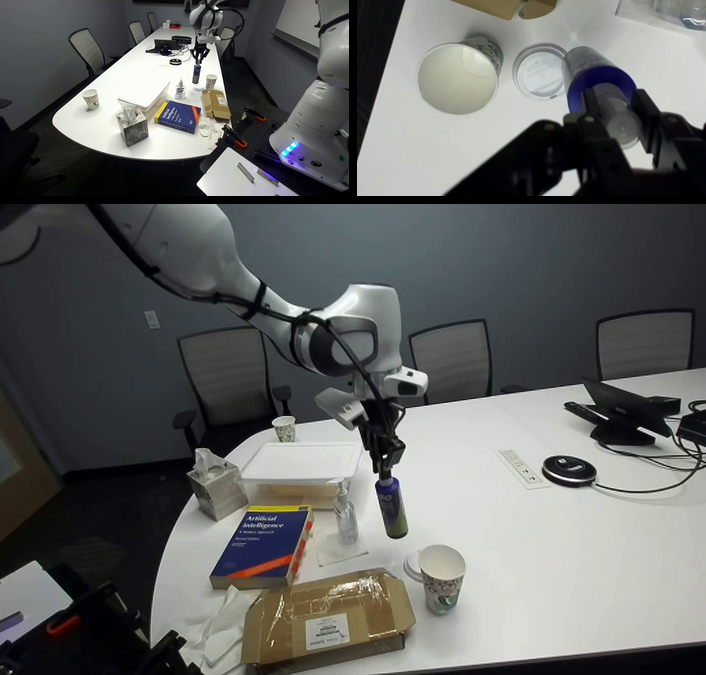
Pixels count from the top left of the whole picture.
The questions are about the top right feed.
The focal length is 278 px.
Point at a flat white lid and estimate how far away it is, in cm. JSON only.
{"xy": [541, 72], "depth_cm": 40.5}
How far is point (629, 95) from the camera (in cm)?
19.8
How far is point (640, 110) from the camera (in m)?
0.147
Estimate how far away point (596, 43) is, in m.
0.406
